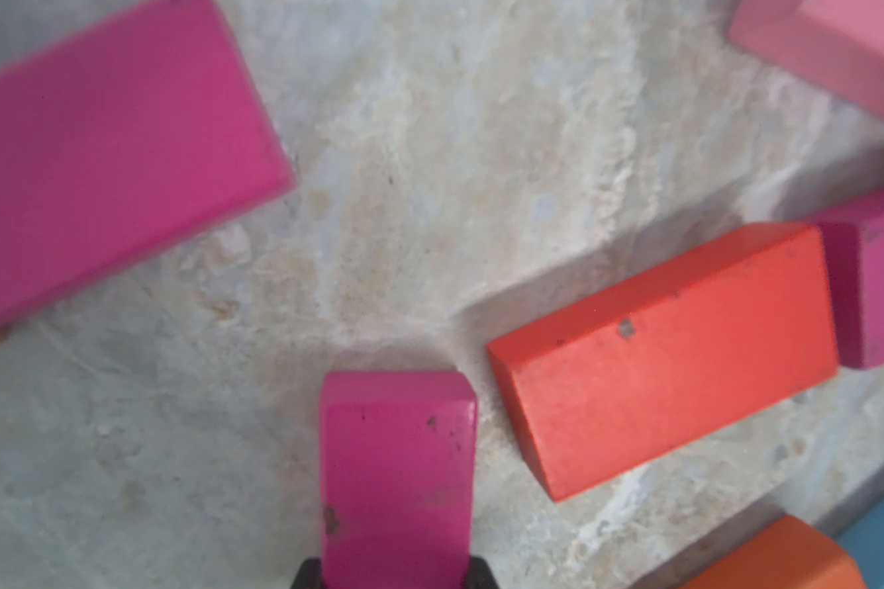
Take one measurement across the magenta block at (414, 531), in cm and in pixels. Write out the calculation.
True size ≈ 2.7 cm
Edges: (323, 531), (469, 531)
Size in the image = 469 − 323 = 146 px
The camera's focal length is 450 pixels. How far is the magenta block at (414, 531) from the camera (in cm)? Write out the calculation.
Depth = focal length × true size ÷ size in the image = 450 × 2.7 ÷ 146 = 8.3 cm
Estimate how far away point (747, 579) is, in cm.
10.4
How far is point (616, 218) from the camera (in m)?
0.090
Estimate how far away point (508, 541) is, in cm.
10.4
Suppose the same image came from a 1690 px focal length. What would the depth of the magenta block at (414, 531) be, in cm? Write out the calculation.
Depth = focal length × true size ÷ size in the image = 1690 × 2.7 ÷ 146 = 31.3 cm
